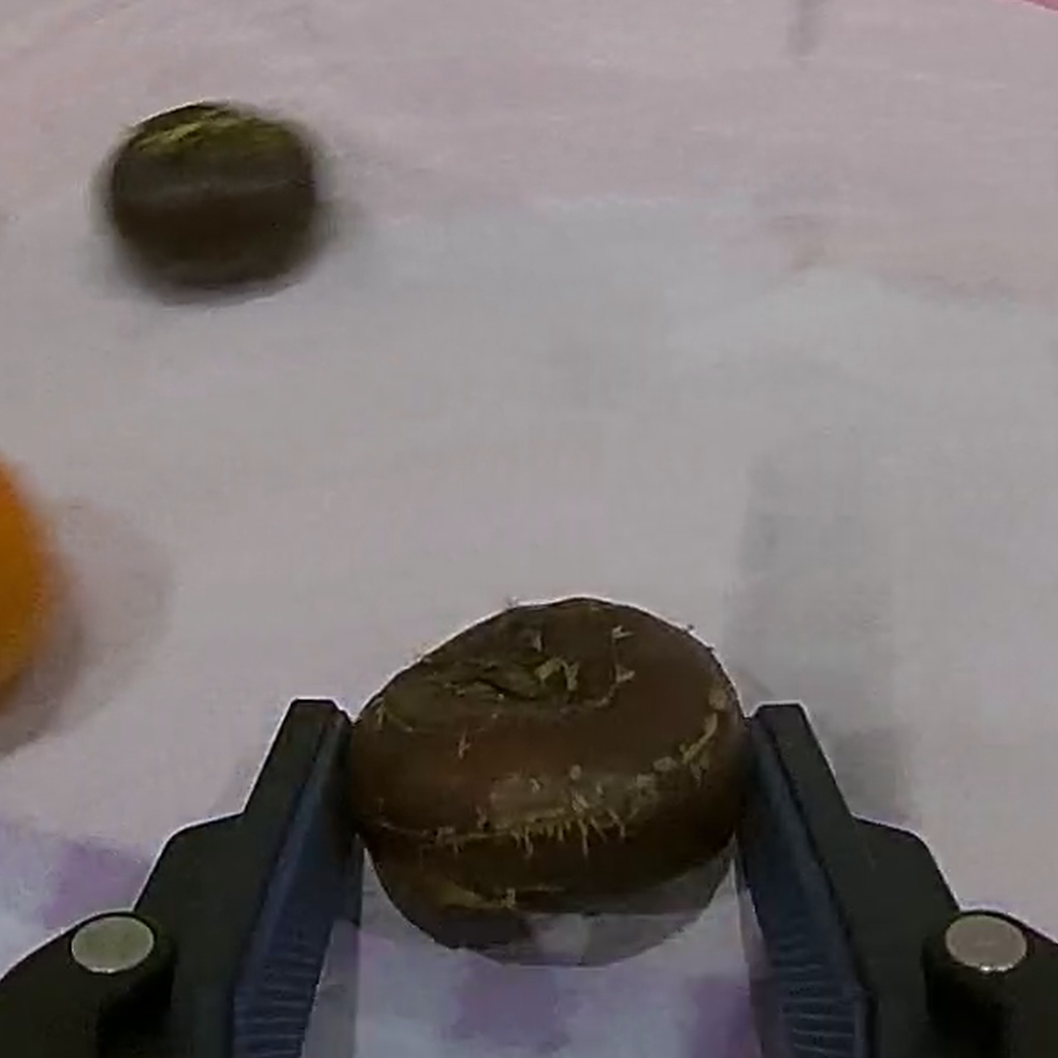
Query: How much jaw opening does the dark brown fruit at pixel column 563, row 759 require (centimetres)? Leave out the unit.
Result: 3.9
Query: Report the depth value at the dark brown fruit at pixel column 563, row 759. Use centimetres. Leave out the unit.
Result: 9.8
